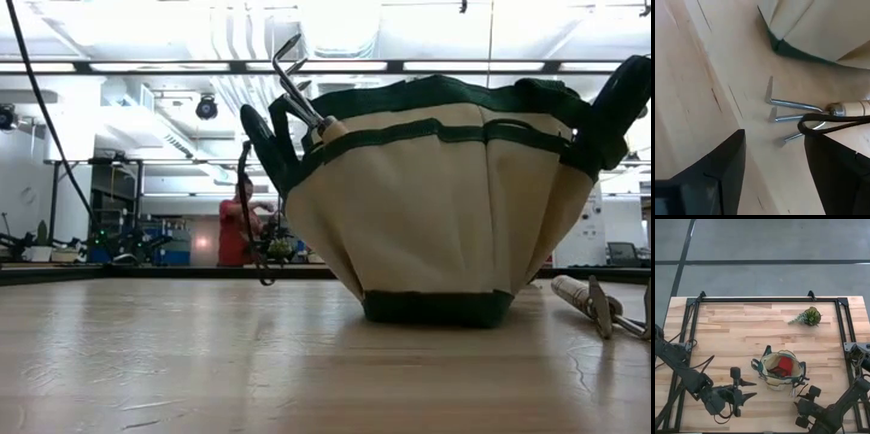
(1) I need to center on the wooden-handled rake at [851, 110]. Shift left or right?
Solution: Hmm, right.
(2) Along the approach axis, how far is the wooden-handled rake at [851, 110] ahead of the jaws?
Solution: 4.0 cm in the pointing direction.
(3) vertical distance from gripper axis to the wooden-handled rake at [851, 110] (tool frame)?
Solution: Nudge it 0.1 cm up.
